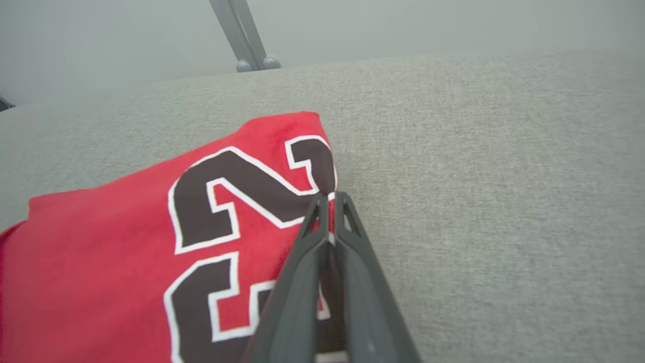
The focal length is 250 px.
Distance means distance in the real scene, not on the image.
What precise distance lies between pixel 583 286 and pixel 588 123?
12.1 cm

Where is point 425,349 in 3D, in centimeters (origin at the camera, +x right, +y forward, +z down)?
(4.4, 10.5, 7.2)

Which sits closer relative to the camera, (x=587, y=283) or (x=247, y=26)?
(x=587, y=283)

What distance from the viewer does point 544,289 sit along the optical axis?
0.361ft

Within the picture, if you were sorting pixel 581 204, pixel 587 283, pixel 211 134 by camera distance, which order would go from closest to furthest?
pixel 587 283
pixel 581 204
pixel 211 134

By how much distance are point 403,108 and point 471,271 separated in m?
0.128

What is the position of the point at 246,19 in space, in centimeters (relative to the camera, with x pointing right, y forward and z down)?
(-16.0, 52.0, -34.2)

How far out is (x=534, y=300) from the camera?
0.356 feet

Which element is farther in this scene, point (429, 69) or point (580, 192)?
point (429, 69)

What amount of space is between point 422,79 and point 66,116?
0.415 m

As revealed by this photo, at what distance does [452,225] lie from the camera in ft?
0.440

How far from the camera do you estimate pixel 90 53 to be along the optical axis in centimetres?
63.6

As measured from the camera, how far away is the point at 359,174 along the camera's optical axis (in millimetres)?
164

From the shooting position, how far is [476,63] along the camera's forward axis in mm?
222

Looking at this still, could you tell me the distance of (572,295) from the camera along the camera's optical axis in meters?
0.107

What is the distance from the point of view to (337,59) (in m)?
0.562

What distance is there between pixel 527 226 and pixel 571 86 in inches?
5.73

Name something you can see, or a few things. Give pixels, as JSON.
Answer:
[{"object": "garment", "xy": [125, 242]}]
